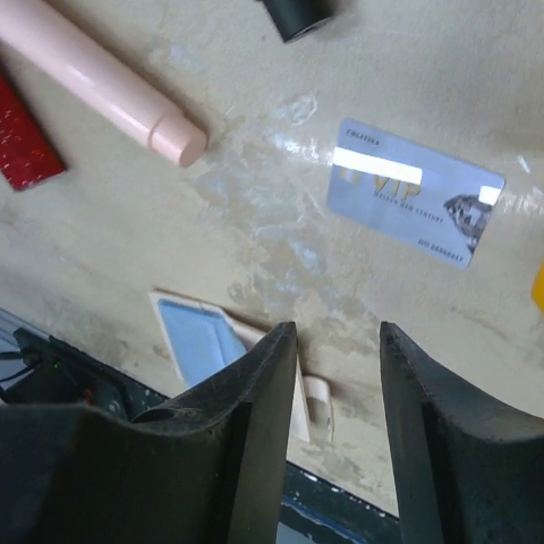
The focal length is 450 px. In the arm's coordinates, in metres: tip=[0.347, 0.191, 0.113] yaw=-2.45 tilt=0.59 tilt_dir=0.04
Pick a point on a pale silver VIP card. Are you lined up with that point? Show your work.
Pale silver VIP card: pixel (419, 195)
Where the gripper would land: (431, 223)
Offset right in the image ≈ -0.007 m
Offset up in the image ≈ 0.015 m
Image right, in the arm's axes = (cos(yaw), sin(yaw)) = (cos(-2.45), sin(-2.45)) = (-0.770, -0.638)
Image up, in the arm's axes = (-sin(yaw), cos(yaw)) = (0.638, -0.770)
Move = offset right × image right + offset up × image up = -0.007 × (-0.770, -0.638) + 0.015 × (0.638, -0.770) = (0.015, -0.007) m
Goal = tip + move = (0.347, 0.191) + (0.015, -0.007) = (0.362, 0.184) m
Length of the move = √(0.015² + (-0.007)²) = 0.017 m
Lined up (within 0.02 m)? 0.017 < 0.02, so yes
